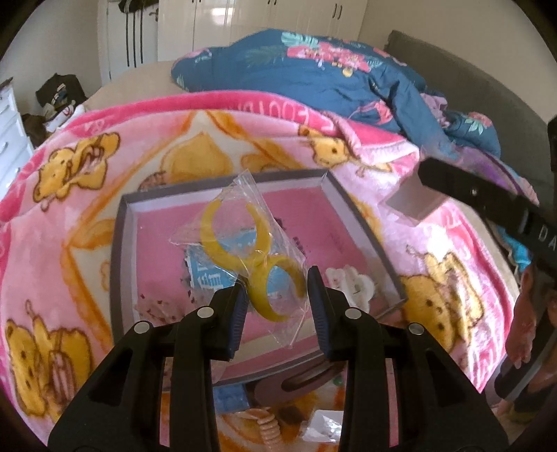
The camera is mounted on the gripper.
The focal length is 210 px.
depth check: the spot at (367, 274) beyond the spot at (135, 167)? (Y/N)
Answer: N
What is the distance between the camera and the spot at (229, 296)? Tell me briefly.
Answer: Roughly 92 mm from the viewpoint.
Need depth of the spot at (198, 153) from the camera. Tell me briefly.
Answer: Its depth is about 352 mm.
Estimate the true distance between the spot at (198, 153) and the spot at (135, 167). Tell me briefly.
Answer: 119 mm
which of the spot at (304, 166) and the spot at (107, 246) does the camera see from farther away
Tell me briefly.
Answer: The spot at (304, 166) sits farther back.
